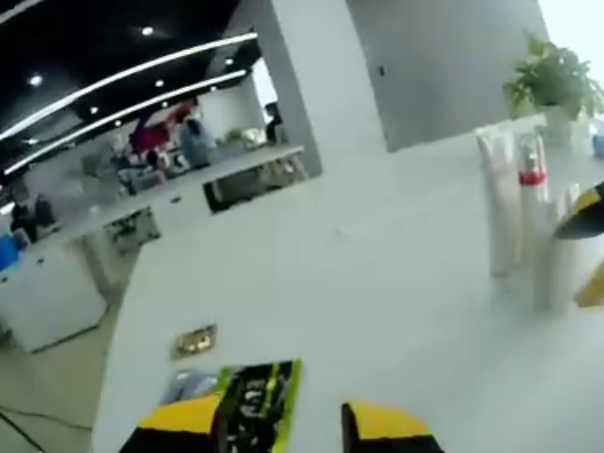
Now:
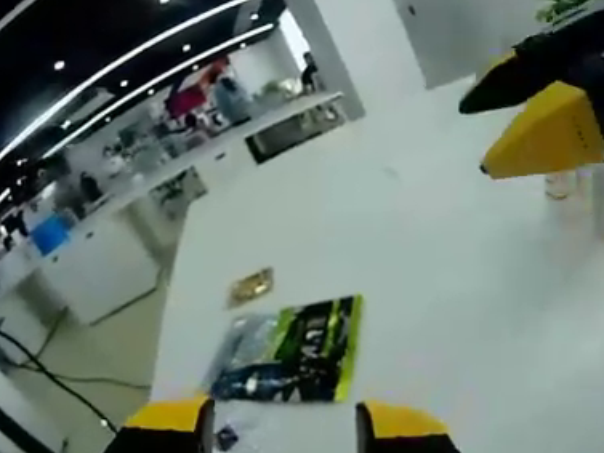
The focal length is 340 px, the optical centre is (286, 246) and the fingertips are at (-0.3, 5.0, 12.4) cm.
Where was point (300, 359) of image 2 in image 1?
[239, 418]
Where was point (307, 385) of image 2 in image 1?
[244, 444]
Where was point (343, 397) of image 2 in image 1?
out of view
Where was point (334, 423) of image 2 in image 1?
out of view
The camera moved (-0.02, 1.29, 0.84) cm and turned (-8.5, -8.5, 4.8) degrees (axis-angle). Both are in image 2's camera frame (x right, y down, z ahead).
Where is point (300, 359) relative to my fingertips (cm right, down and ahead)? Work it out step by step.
Same point in image 1: (239, 418)
Lens distortion: too large to triangulate
Depth: about 29.6 cm
Right of the camera: about 1.3 cm
Down from the camera: about 10.3 cm
From the fingertips = (right, down, depth) - fingertips = (1.3, 10.3, 29.6) - (-0.3, 5.0, 12.4) = (1.6, 5.3, 17.2) cm
Between the fingers? no
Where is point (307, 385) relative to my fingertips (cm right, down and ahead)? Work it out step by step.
Same point in image 1: (244, 444)
Lens distortion: too large to triangulate
Depth: about 26.7 cm
Right of the camera: about 1.7 cm
Down from the camera: about 11.7 cm
From the fingertips = (right, down, depth) - fingertips = (1.7, 11.7, 26.7) - (-0.3, 5.0, 12.4) = (2.0, 6.7, 14.3) cm
Between the fingers? no
